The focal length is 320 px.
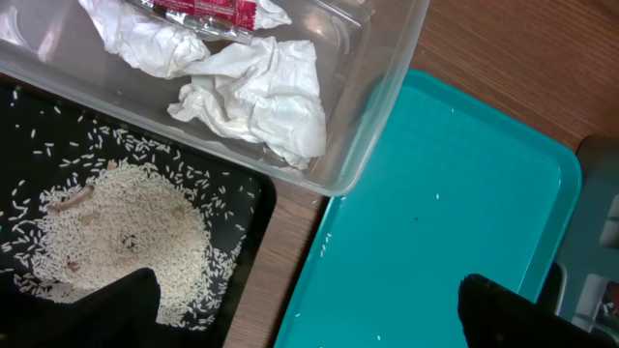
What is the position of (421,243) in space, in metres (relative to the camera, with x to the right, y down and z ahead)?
(0.127, 0.078, 0.360)

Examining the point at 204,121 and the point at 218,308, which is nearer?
the point at 204,121

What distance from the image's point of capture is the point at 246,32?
0.808 ft

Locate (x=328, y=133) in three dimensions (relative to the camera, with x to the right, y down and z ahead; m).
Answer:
(0.018, -0.041, 0.315)

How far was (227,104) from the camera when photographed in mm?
259

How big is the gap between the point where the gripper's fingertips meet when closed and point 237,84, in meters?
0.20

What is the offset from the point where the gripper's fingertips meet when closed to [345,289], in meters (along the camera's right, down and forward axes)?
(0.040, 0.092, 0.250)

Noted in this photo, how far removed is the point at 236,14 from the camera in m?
0.24

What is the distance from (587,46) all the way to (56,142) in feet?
1.96

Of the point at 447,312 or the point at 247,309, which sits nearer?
the point at 247,309

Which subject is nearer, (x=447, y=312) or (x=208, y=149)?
(x=208, y=149)

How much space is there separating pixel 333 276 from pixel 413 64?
24.8cm

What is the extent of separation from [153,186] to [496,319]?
0.29 meters

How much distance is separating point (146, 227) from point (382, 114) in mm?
234

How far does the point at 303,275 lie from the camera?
32.6 centimetres

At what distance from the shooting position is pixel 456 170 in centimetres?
36.2

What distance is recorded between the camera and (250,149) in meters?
0.30

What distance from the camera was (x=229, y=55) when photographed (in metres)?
0.25

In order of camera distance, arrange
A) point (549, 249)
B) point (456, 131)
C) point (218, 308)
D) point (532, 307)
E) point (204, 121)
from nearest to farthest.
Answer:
1. point (532, 307)
2. point (204, 121)
3. point (218, 308)
4. point (456, 131)
5. point (549, 249)

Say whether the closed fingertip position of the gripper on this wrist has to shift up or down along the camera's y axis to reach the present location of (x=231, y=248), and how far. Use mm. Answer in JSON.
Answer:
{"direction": "down", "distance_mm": 40}

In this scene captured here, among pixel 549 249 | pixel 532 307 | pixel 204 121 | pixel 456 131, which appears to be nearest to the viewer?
pixel 532 307

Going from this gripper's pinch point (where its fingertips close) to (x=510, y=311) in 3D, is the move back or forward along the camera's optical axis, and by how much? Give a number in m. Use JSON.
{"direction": "back", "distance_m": 0.023}

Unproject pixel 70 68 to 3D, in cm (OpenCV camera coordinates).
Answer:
(-20.9, -9.3, 27.0)

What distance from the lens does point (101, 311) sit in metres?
0.07

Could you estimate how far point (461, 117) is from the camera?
1.170 ft

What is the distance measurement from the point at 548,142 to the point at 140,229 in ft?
1.52

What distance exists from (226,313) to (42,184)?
0.20m
